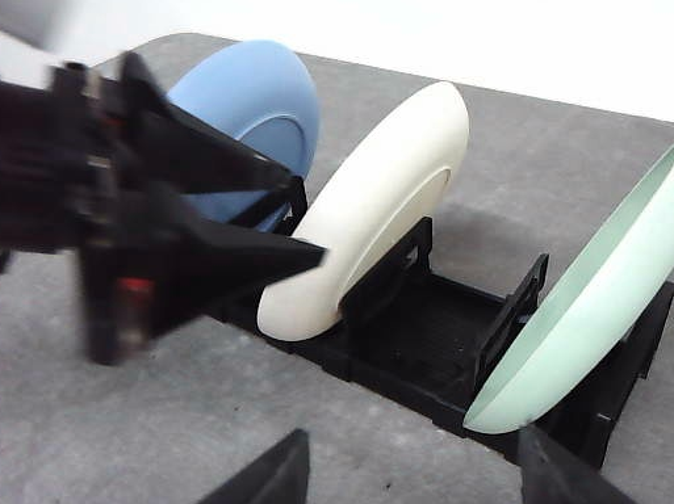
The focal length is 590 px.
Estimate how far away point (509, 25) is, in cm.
71.9
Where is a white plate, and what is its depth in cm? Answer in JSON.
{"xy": [393, 179], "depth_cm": 31.9}
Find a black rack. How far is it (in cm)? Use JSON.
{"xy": [422, 336], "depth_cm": 44.8}
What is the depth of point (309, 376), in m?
0.432
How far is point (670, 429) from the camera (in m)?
0.385
